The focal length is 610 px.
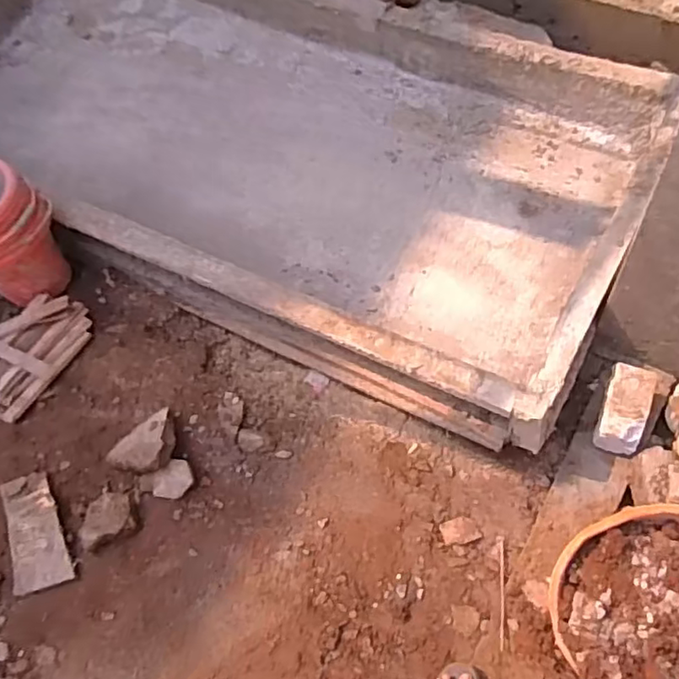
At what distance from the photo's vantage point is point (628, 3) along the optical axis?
2267mm

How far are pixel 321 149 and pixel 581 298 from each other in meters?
1.097

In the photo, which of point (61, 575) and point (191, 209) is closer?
point (61, 575)

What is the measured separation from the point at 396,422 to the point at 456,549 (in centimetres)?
36.8

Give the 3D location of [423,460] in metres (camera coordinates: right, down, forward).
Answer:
(0.225, 0.318, 1.538)

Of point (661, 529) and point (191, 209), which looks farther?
point (191, 209)

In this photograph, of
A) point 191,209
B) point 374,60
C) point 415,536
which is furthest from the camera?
point 374,60

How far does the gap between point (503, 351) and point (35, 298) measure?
1318mm

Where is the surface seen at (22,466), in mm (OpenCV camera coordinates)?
(-788, 334, 1624)

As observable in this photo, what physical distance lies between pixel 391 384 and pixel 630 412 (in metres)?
0.594

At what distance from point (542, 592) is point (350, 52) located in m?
1.899

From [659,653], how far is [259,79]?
2202mm

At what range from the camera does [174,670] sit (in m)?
1.312

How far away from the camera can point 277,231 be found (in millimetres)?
1956

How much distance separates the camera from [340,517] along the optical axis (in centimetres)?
147.8

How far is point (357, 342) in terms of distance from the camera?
1.459m

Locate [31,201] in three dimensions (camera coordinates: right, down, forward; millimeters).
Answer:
(-763, -329, 1747)

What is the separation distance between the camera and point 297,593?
1.355 metres

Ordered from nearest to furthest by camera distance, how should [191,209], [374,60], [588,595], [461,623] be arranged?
[588,595], [461,623], [191,209], [374,60]

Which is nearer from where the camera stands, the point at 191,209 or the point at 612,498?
the point at 612,498

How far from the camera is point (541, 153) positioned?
1996 mm

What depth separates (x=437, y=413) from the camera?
4.921 ft

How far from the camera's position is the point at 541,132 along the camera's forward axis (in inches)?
80.52
